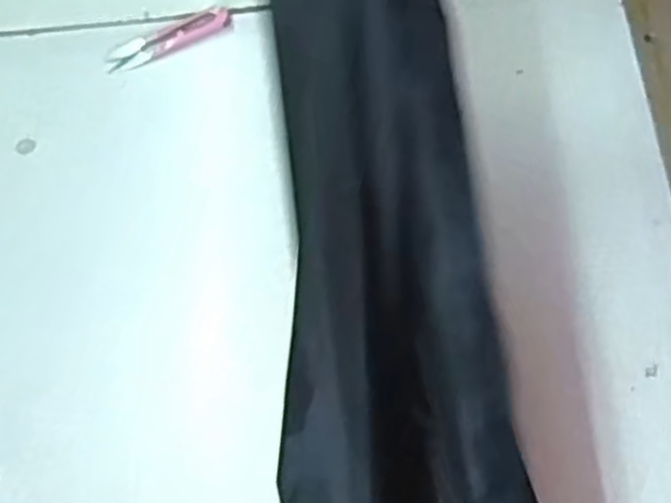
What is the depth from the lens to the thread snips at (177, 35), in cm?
58.6
